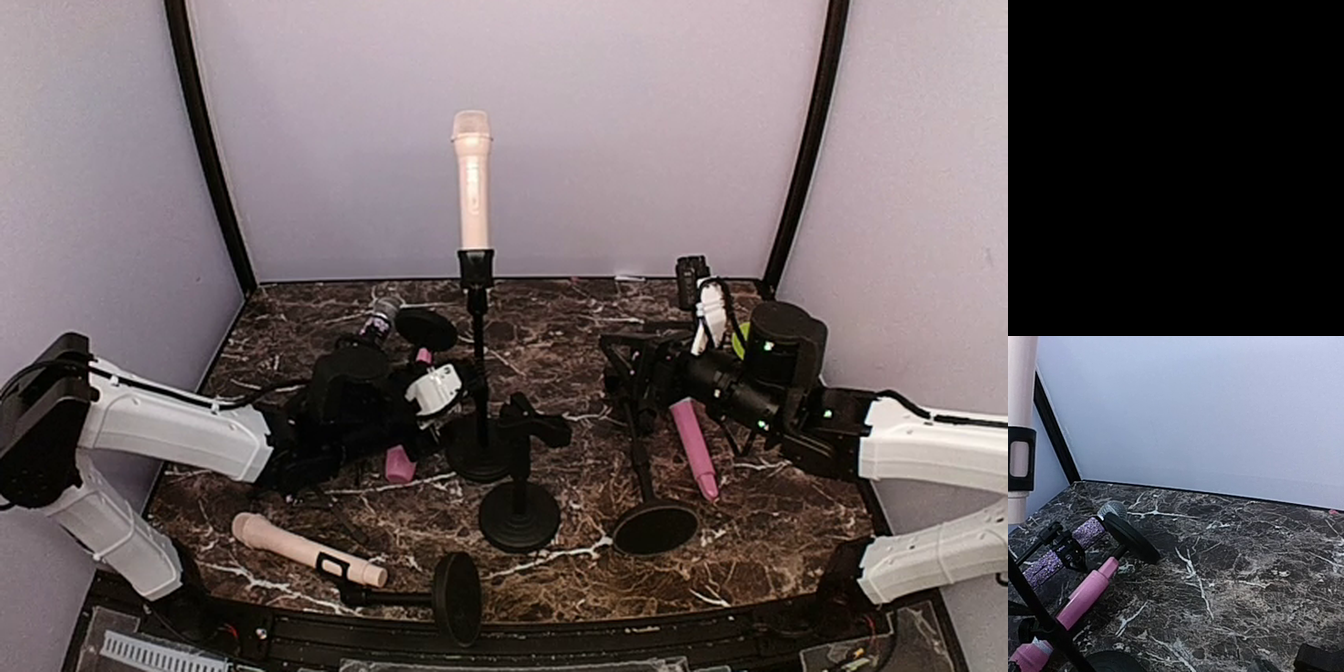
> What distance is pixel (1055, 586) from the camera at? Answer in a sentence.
I'd estimate 51.7 cm.
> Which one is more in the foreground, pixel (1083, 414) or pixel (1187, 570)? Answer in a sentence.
Pixel (1187, 570) is closer to the camera.
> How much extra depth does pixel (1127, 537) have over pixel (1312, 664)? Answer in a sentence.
The gap is 17.7 cm.
